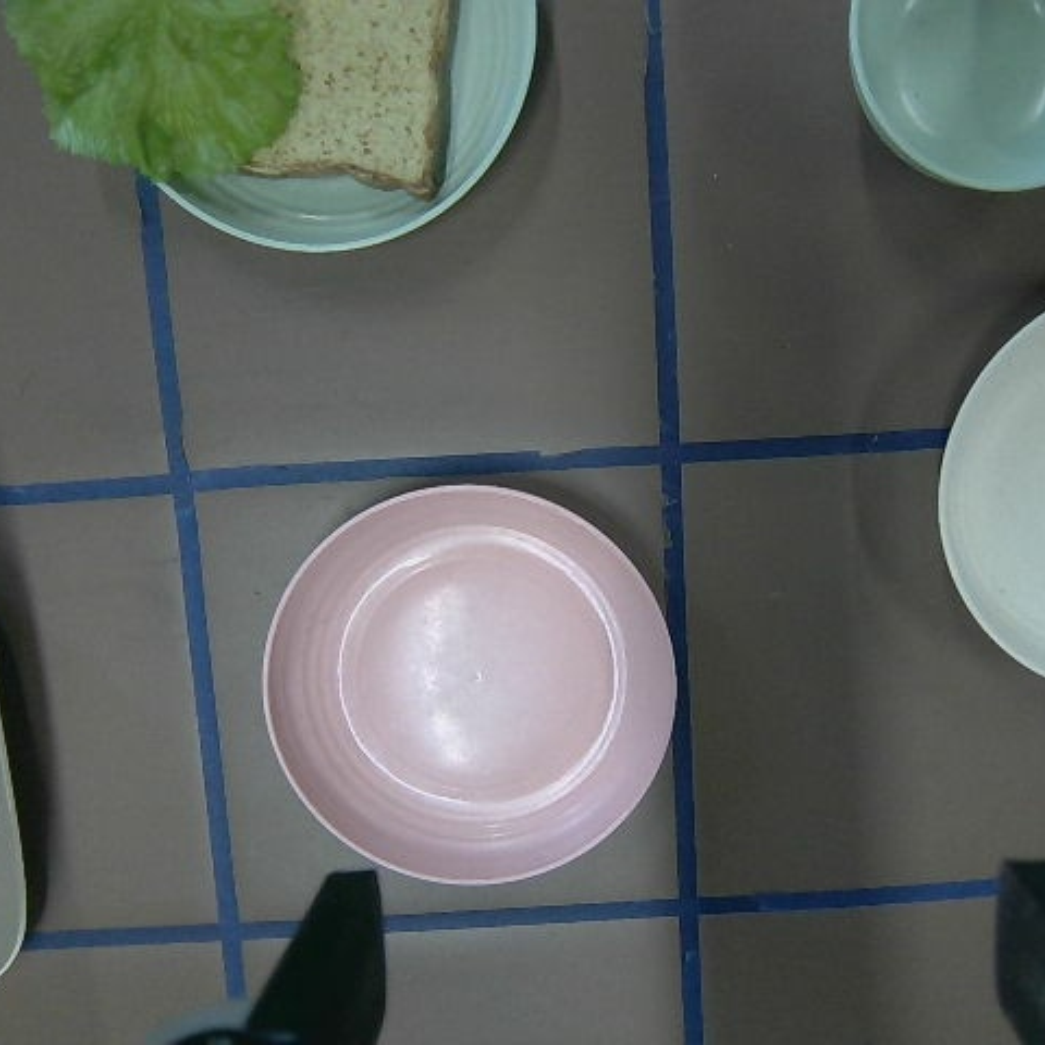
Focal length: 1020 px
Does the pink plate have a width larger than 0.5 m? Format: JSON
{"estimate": false}
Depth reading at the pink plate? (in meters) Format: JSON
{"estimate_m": 0.524}
